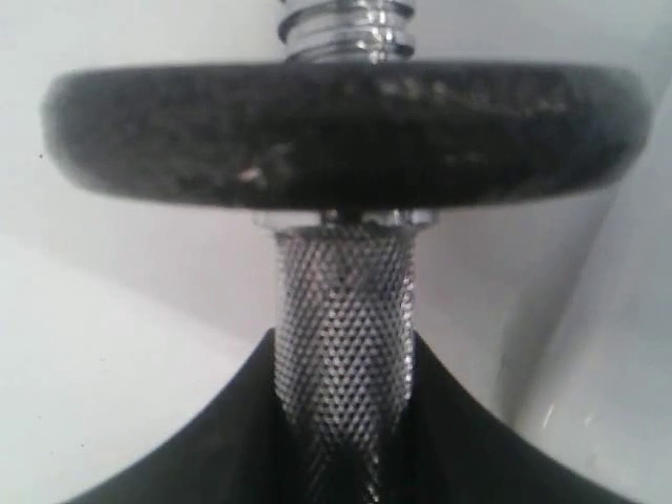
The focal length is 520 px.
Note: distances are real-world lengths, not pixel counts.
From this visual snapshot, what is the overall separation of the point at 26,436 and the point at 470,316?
0.148 m

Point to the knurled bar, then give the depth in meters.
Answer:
[344, 306], 0.082 meters

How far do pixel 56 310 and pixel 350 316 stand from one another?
12.4 centimetres

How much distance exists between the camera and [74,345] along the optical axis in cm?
16.5

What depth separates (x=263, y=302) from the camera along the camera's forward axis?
0.503 ft

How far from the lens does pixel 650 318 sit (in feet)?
0.457

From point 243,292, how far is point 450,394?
0.084 meters

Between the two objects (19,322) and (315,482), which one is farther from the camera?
(19,322)

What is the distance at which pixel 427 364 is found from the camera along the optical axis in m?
0.094

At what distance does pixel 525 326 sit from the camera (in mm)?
147

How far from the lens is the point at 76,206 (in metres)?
0.162

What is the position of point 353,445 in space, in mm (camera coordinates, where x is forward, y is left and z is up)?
(83, -3, -35)

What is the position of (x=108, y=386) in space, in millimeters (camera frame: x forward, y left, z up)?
(164, 71, -50)

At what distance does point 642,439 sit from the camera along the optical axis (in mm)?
141

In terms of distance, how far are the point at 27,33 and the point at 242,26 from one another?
69 millimetres

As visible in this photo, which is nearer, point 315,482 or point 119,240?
point 315,482

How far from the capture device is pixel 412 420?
0.088 meters
